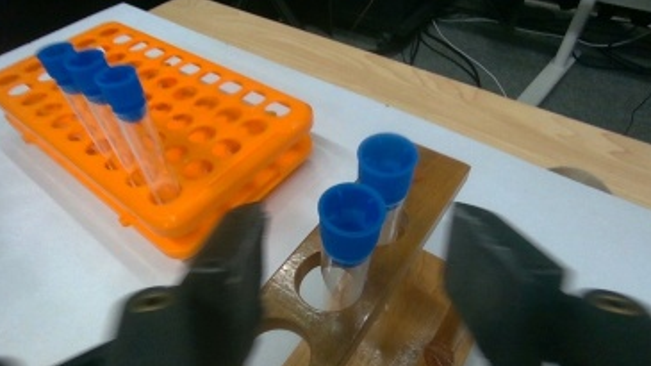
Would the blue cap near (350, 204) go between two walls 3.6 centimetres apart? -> Yes.
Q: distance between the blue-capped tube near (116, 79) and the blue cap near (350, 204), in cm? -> Best guess: 11.9 centimetres.
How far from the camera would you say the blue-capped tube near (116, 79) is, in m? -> The camera is 0.156 metres from the blue-capped tube near (116, 79).
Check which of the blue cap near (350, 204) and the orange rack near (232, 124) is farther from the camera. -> The more distant is the orange rack.
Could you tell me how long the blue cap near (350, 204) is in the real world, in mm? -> Maybe 21 millimetres.
